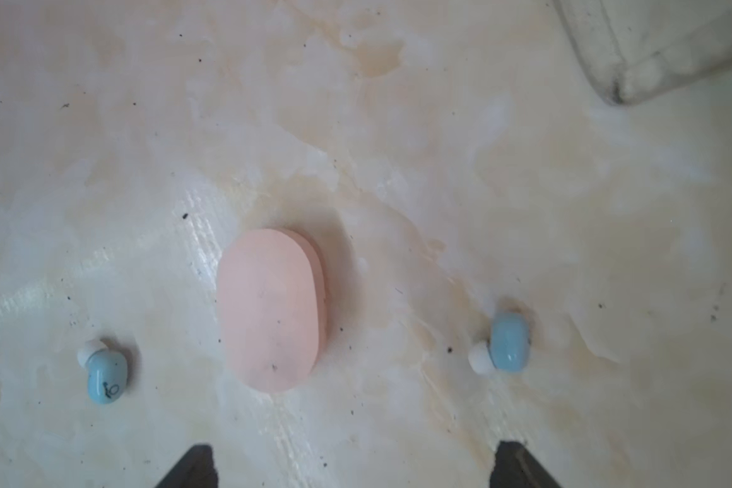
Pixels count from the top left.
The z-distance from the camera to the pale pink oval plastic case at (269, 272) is 16.4 cm.
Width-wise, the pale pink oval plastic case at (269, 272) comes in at 4.3 cm.
